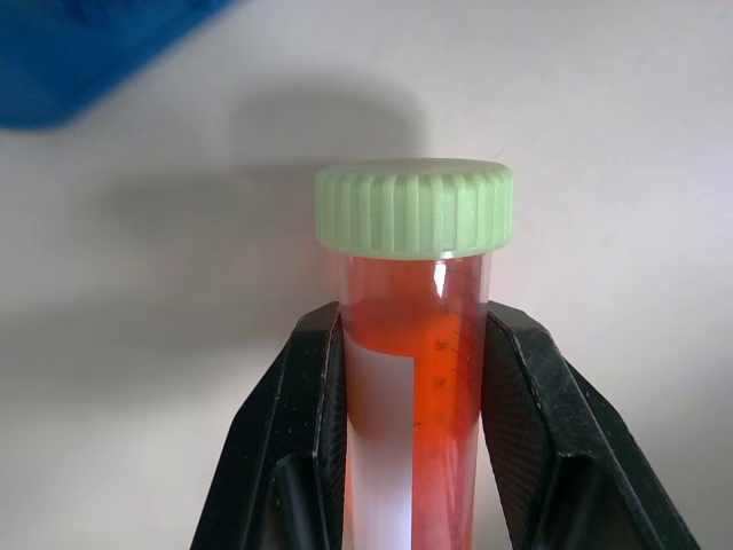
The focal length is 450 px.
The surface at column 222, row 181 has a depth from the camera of 9.9cm.
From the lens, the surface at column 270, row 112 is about 9.6cm away.
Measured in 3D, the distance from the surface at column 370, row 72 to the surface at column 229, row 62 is 2.9cm.
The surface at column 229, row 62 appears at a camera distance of 9.3cm.
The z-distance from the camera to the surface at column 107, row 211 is 10.0cm.
